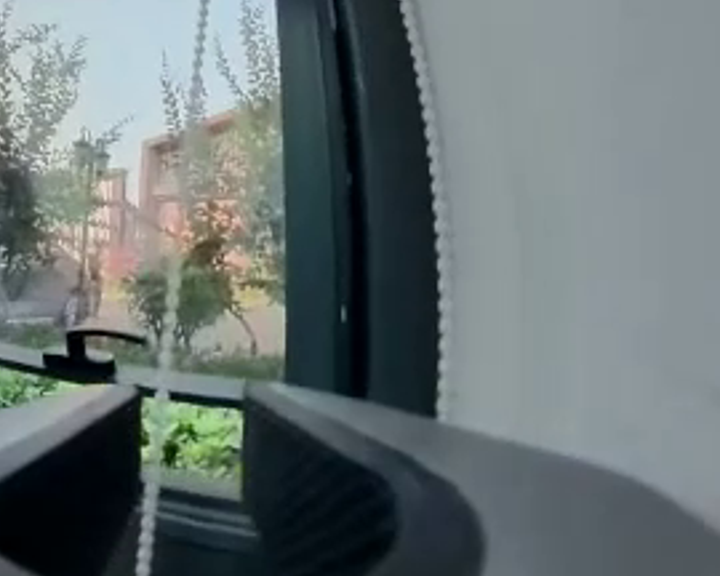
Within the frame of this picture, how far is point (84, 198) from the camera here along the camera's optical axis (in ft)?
1.380

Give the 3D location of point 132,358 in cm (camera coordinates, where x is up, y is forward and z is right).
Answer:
(-10.6, 47.5, -28.6)

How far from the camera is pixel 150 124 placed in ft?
1.328

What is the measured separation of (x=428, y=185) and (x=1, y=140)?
1.914ft

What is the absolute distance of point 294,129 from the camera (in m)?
0.237

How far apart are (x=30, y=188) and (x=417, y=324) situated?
0.529m

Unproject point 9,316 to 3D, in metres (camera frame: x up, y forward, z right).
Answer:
(-0.073, 0.452, -0.503)

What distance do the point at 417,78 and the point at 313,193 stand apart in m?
0.088

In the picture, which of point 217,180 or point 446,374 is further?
point 217,180

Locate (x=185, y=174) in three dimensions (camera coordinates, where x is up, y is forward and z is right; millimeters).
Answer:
(129, 423, -198)

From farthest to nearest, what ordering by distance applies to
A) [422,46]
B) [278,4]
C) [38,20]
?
[38,20] → [278,4] → [422,46]

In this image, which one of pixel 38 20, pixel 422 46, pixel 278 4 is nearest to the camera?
pixel 422 46

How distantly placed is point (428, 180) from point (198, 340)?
36.8cm

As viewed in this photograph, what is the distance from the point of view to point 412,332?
210mm

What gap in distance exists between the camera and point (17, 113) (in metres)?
0.380

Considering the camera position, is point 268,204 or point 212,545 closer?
point 212,545

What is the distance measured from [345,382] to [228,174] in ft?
0.951

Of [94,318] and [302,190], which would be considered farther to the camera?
[94,318]

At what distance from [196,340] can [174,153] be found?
233 millimetres

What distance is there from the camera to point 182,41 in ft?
1.254

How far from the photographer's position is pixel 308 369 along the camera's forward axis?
0.793 ft

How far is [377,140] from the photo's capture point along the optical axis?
20.6 centimetres

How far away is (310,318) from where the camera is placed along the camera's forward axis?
24.1 centimetres
